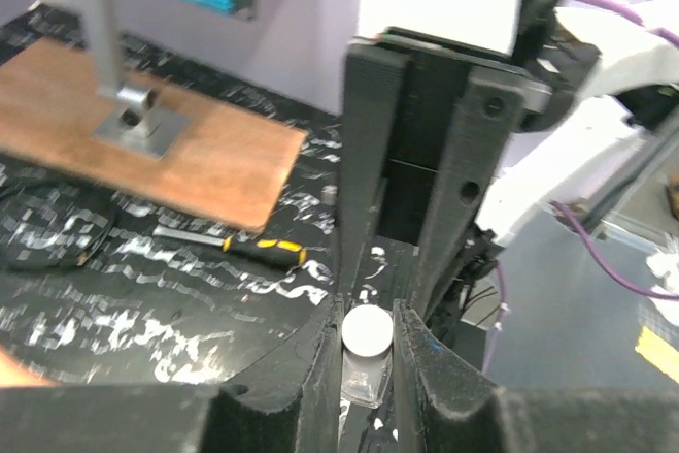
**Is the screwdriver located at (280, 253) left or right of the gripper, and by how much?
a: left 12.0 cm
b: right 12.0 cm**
a: left 12.0 cm

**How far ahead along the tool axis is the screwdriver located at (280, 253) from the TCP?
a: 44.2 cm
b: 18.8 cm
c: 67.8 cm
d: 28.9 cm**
d: 28.9 cm

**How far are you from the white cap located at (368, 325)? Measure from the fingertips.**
2.0 cm

